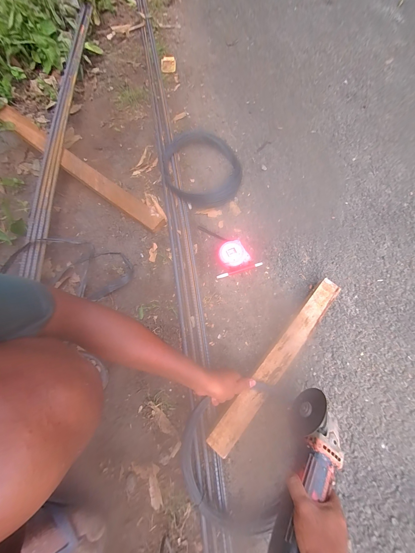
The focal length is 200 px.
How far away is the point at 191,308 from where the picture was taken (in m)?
0.593

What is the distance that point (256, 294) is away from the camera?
61.2cm

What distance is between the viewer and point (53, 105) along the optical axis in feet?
2.646

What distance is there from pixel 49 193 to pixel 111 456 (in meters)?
0.756

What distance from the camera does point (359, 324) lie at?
56.7 centimetres

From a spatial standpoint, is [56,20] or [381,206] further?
[56,20]

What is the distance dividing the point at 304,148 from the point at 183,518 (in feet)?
3.712

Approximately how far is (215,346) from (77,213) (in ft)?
2.088

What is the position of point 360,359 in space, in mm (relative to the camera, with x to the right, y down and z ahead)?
(401, 219, 537)

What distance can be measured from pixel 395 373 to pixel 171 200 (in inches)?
32.16

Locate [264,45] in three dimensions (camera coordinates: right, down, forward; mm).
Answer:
(261, -1064, 939)

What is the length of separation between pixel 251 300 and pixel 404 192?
0.648 metres

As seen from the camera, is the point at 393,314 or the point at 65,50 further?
the point at 65,50

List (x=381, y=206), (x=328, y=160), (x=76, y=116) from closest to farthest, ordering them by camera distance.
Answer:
(x=381, y=206) < (x=328, y=160) < (x=76, y=116)

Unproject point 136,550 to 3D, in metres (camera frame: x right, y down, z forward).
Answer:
(-0.149, 0.574, 0.427)

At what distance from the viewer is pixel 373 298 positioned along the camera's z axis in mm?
588

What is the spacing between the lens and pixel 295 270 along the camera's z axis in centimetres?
62.4

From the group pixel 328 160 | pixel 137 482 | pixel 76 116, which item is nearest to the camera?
pixel 137 482

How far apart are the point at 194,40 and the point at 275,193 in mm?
961

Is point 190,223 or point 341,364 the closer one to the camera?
point 341,364

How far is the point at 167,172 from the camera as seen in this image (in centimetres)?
74.8

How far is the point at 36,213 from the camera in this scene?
63.1 cm

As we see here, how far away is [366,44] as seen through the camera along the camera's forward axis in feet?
3.051
